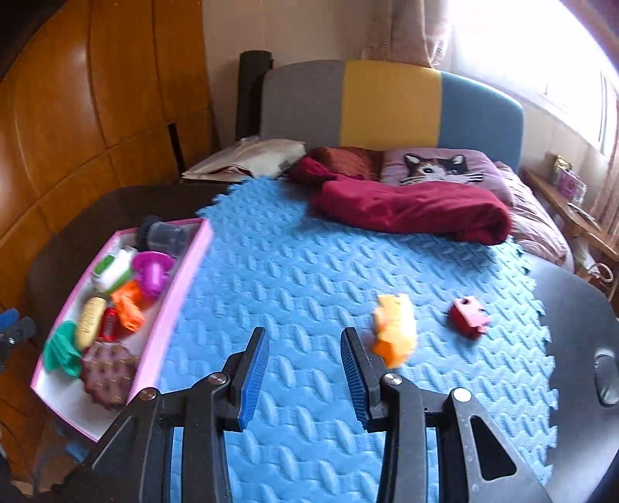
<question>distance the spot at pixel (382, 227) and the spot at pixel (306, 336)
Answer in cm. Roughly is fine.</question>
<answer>19 centimeters.</answer>
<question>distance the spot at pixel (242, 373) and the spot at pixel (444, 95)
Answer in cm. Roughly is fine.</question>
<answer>100 centimeters.</answer>
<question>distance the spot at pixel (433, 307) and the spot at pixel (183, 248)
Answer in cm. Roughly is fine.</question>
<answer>32 centimeters.</answer>
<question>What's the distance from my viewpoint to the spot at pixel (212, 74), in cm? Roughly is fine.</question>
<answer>100 centimeters.</answer>
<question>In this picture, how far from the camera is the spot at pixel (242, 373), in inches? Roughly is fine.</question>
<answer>3 inches.</answer>
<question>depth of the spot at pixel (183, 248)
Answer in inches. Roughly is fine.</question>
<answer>11 inches.</answer>
